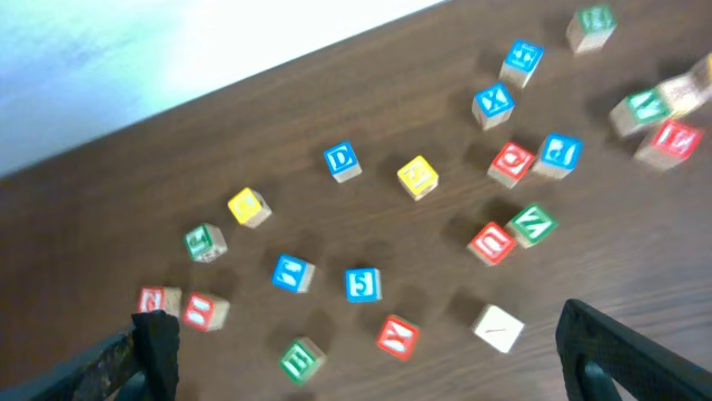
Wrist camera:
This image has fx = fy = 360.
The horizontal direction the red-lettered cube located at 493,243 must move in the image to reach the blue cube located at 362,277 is left.
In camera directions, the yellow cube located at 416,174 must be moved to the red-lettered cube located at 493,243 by 67 mm right, 67 mm down and 30 mm back.
